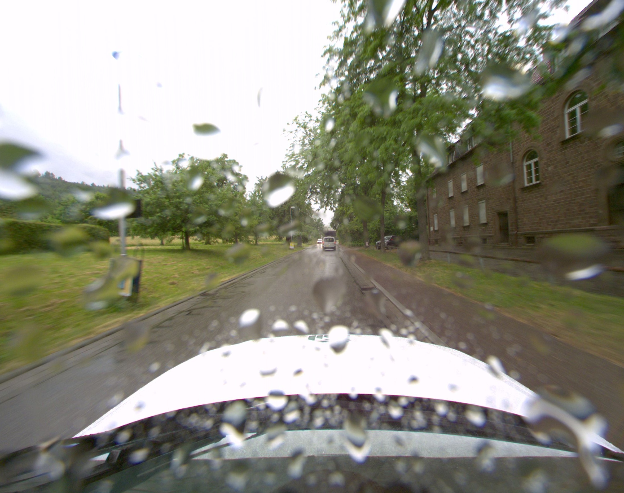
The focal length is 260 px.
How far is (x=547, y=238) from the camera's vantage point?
14632 mm

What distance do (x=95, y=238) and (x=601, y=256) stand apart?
81.7 ft

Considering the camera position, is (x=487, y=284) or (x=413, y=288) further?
(x=413, y=288)

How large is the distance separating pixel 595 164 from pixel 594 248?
401cm

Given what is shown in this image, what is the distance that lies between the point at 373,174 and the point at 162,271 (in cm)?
846

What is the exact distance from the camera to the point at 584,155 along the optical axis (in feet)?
39.8

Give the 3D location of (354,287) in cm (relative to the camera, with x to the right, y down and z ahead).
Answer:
(129, 123, 781)

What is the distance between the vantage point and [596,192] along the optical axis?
1177cm

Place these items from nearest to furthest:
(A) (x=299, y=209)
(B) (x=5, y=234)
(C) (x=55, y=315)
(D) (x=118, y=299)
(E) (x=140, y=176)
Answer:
(C) (x=55, y=315) < (D) (x=118, y=299) < (B) (x=5, y=234) < (E) (x=140, y=176) < (A) (x=299, y=209)

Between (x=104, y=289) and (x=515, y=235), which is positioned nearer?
(x=104, y=289)

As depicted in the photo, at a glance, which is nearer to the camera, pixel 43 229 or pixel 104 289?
pixel 104 289

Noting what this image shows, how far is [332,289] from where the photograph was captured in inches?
292

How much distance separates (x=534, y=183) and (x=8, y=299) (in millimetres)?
22685

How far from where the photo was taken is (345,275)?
10.2 metres

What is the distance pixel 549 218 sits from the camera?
14521 millimetres

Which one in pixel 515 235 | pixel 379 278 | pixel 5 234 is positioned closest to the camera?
pixel 379 278

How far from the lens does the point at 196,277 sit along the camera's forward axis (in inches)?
414

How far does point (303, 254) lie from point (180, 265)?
13.8 meters

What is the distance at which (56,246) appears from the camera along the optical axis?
47.0 ft

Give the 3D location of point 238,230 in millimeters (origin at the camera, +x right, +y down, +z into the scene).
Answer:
(-6644, -1437, 23718)

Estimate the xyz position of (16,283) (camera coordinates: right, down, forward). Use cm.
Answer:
(-665, 81, 621)

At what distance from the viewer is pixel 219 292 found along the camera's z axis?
8.31 metres

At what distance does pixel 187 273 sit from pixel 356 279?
6.67m
